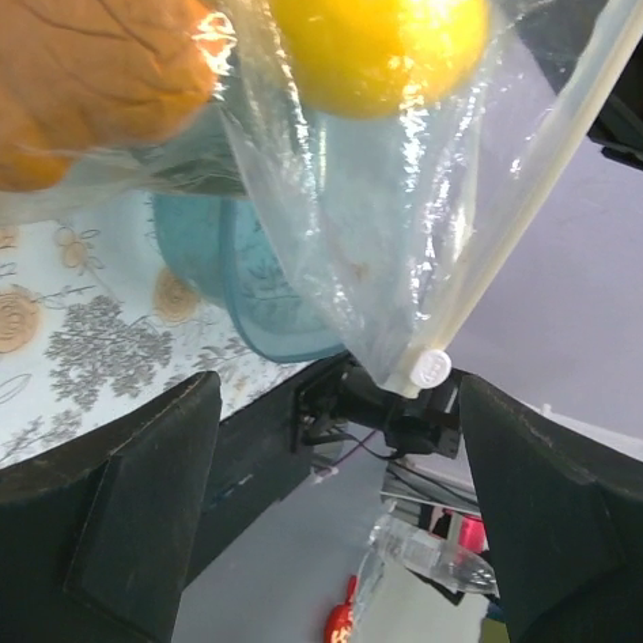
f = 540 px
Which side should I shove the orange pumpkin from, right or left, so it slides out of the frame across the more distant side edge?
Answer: Left.
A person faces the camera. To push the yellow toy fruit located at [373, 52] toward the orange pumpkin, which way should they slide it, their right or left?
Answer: Right.
